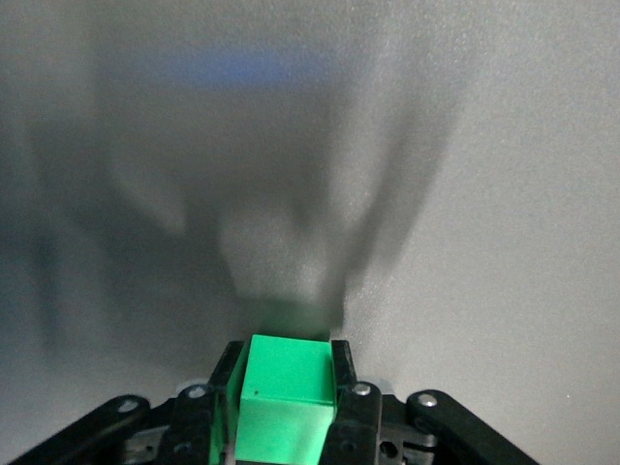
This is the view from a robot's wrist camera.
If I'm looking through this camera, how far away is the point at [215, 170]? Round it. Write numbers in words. fourteen centimetres
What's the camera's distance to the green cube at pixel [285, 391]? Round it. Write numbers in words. thirteen centimetres
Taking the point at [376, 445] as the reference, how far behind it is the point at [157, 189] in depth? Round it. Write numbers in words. five centimetres
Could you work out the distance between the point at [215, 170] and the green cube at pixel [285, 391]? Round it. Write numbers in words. eight centimetres
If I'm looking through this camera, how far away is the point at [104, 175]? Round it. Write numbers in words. fourteen centimetres
